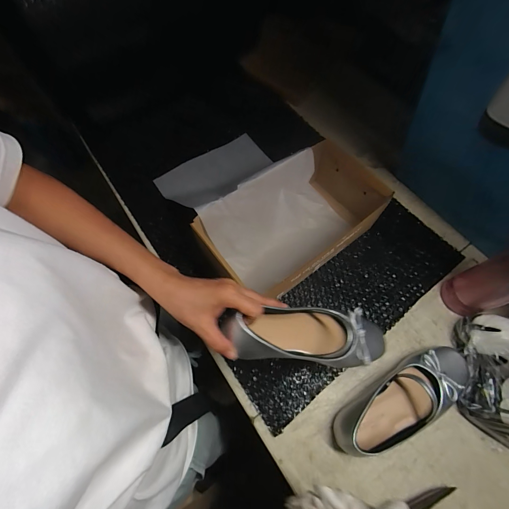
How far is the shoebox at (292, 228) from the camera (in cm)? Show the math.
Edges: (224, 269), (361, 162)
True size ≈ 32.2 cm
Size in pixels = √((361 - 224)² + (269 - 162)²) = 174 px
Focal length ≈ 280 px
Depth = focal length × true size / size in pixels = 280 × 32.2 / 174 = 51.8 cm
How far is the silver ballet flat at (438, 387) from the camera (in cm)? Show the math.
Edges: (340, 451), (462, 356)
True size ≈ 23.2 cm
Size in pixels = √((462 - 340)² + (451 - 356)²) = 155 px
Depth = focal length × true size / size in pixels = 280 × 23.2 / 155 = 41.9 cm
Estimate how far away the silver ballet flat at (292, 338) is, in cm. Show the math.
Edges: (224, 334), (384, 338)
True size ≈ 21.4 cm
Size in pixels = √((384 - 224)² + (338 - 334)²) = 160 px
Depth = focal length × true size / size in pixels = 280 × 21.4 / 160 = 37.5 cm
